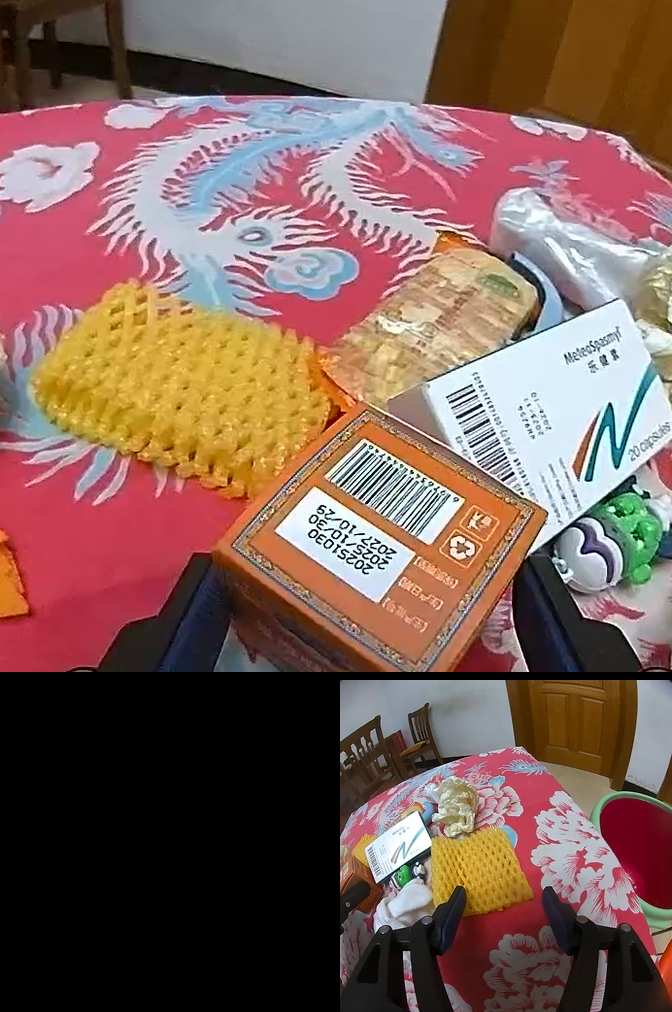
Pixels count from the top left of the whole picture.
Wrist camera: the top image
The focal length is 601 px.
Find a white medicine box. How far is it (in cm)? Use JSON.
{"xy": [545, 408], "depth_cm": 15.3}
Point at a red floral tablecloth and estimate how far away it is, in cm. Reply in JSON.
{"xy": [98, 155], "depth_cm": 26.5}
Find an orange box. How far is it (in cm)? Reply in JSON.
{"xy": [380, 562], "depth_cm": 9.6}
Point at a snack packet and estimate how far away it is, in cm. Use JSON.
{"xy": [440, 321], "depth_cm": 18.6}
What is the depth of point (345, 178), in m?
0.28
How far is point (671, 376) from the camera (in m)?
0.20
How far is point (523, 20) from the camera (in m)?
1.27
